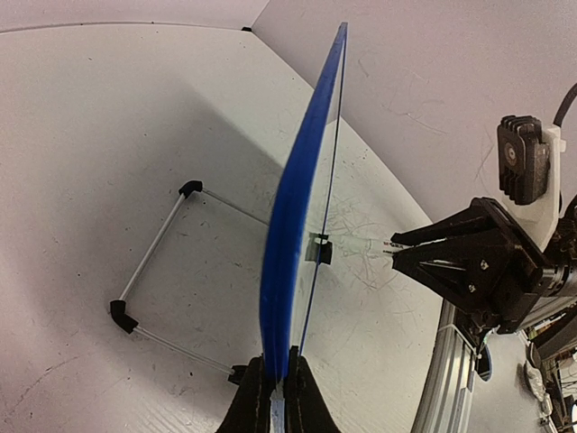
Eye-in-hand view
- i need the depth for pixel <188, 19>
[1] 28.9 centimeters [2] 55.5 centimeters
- [2]
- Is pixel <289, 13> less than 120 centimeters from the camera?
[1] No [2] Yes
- [2]
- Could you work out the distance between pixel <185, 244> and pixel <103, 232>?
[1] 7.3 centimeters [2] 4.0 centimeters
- [1]
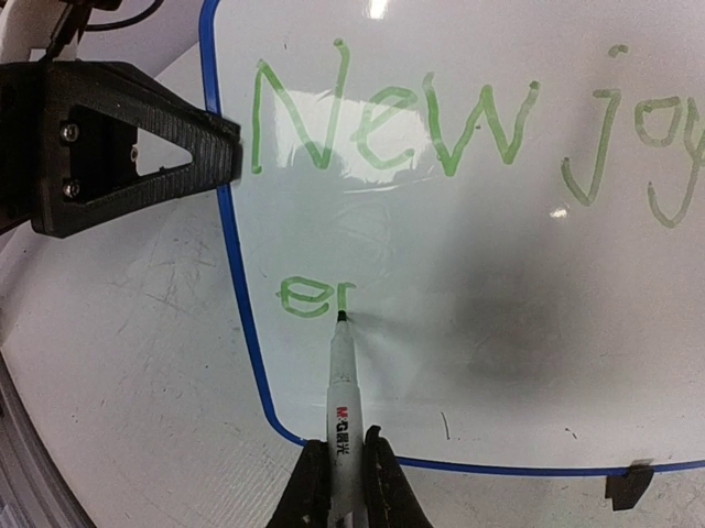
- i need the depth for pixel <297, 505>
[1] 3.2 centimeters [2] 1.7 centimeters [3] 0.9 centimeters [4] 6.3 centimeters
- [4]
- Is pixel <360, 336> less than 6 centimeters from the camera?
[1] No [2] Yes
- [1]
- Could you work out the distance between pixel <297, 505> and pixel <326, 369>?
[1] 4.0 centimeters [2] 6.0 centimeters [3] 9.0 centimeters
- [3]
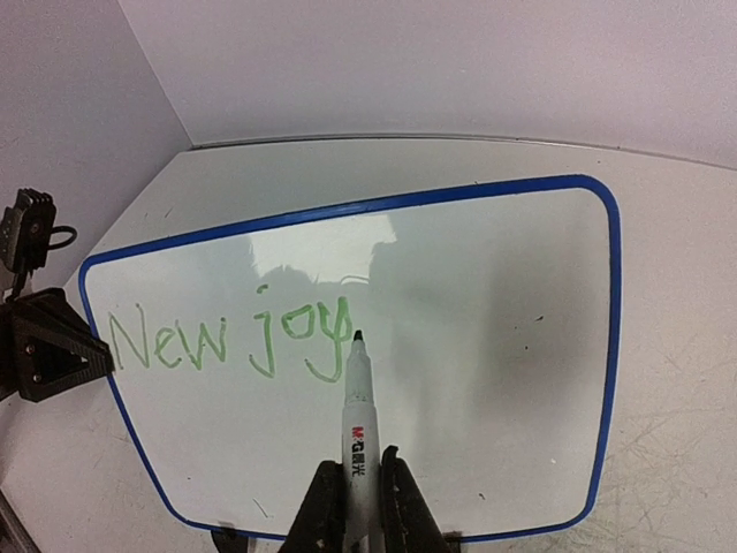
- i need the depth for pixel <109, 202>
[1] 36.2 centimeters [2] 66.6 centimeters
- [2]
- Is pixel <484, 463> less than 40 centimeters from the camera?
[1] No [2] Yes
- [2]
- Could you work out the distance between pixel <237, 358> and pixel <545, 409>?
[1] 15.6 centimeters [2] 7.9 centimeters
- [1]
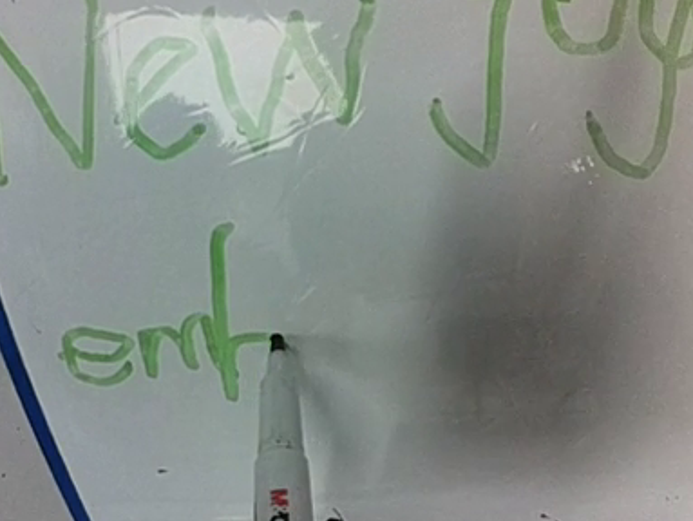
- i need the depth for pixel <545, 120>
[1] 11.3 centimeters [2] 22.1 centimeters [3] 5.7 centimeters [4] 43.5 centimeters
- [1]
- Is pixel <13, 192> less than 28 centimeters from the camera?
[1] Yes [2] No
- [1]
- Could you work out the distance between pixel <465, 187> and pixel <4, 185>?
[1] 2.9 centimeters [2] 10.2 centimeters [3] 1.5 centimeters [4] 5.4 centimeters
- [2]
